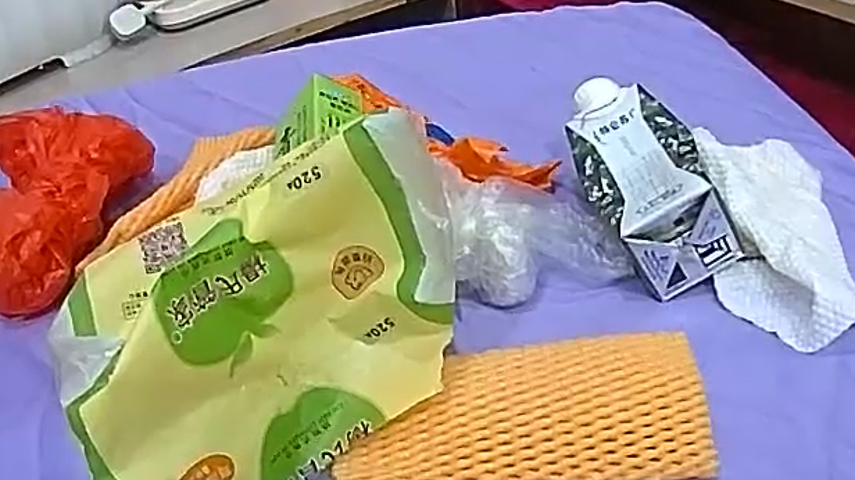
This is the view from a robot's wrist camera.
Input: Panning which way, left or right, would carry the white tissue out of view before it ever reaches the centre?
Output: left
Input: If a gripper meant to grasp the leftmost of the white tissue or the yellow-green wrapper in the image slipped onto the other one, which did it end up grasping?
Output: the white tissue
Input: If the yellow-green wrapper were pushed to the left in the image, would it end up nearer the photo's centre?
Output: no
